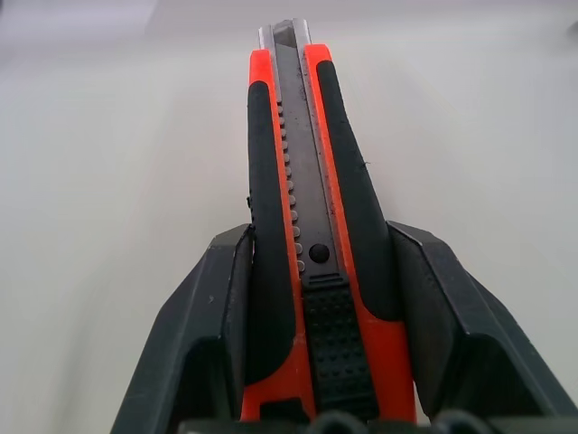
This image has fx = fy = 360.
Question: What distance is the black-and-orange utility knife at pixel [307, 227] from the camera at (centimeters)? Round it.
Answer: 9

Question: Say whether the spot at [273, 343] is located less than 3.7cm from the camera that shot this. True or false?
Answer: False.

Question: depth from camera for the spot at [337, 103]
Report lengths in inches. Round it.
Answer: 4

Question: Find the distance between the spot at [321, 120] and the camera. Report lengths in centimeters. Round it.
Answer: 11

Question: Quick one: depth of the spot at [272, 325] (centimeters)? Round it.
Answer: 8

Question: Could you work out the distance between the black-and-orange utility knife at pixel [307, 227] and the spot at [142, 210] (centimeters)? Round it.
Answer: 7

